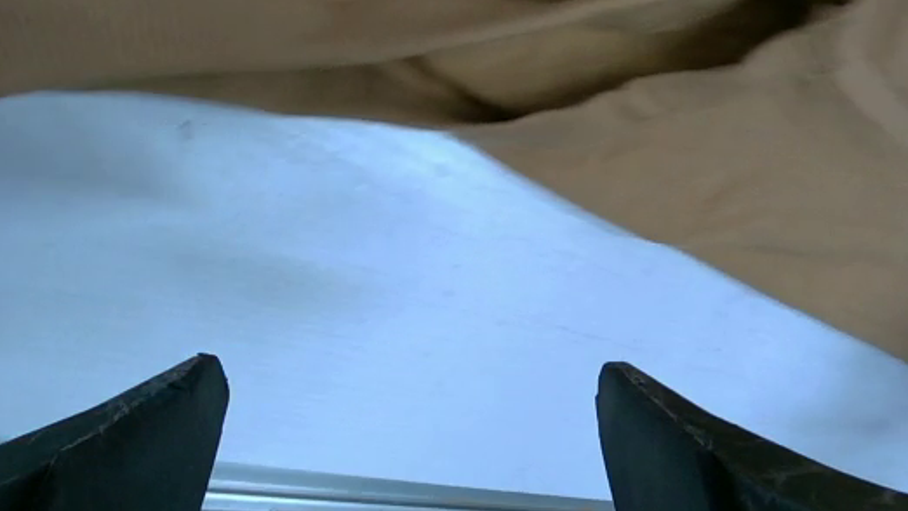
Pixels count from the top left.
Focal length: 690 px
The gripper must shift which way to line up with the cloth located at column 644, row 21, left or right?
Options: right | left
right
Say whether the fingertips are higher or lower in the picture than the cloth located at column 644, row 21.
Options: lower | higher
lower
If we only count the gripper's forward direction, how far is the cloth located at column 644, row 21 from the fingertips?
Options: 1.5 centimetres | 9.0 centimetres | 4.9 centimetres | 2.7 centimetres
9.0 centimetres
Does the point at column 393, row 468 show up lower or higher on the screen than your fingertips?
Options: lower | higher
lower
